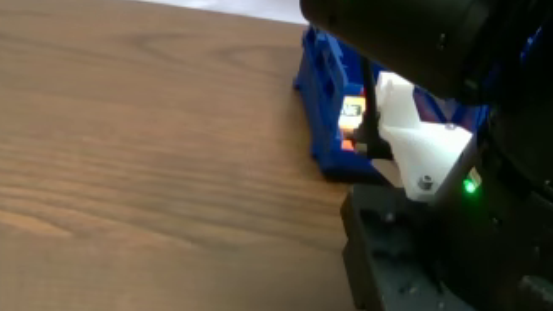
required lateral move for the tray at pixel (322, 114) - Right.
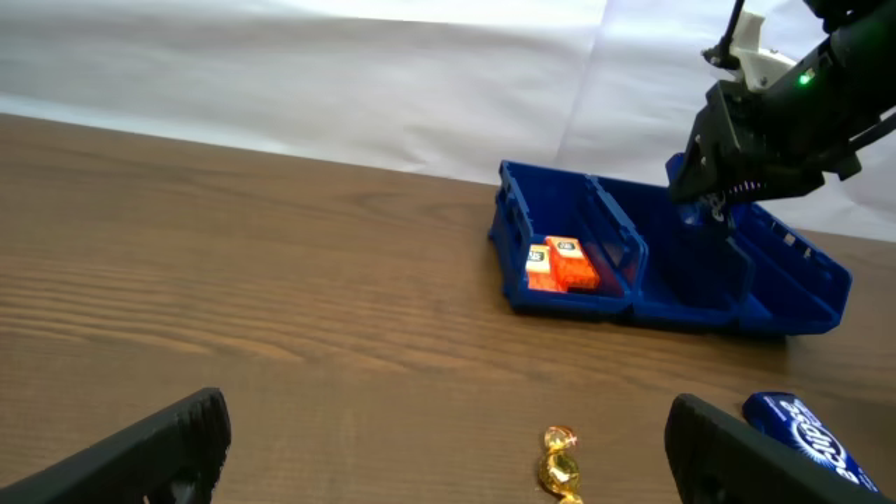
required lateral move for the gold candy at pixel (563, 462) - Right.
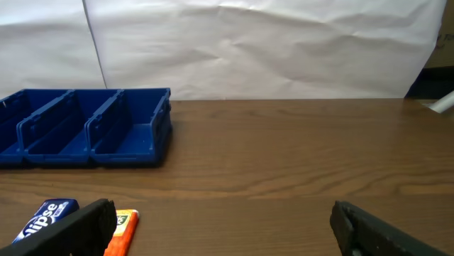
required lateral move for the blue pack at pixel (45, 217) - Left.
